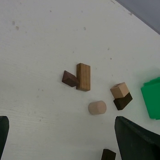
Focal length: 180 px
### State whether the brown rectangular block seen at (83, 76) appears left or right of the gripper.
right

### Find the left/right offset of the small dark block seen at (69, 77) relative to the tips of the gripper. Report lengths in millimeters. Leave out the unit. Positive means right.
9

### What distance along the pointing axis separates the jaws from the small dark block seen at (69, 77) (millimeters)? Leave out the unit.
194

